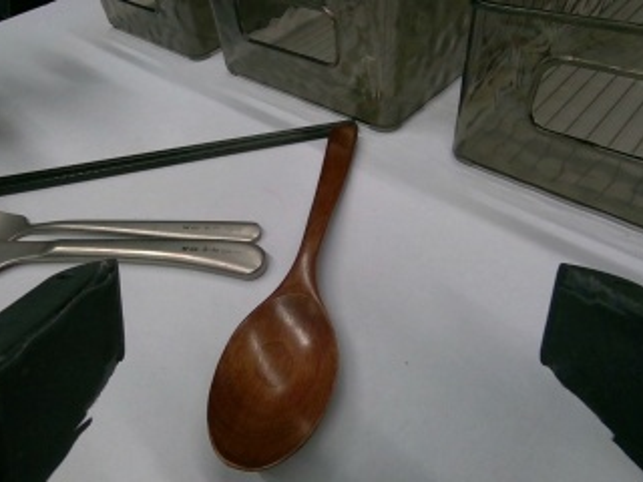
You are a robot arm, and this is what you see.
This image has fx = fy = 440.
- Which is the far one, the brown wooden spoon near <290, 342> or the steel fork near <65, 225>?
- It would be the steel fork.
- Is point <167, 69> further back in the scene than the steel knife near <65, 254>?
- Yes
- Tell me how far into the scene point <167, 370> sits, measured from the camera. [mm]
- Looks like 161 mm.
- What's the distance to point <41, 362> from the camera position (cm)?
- Estimated at 5.8 cm.
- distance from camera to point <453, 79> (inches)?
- About 10.7 in from the camera.
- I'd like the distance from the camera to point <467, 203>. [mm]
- Roughly 205 mm.
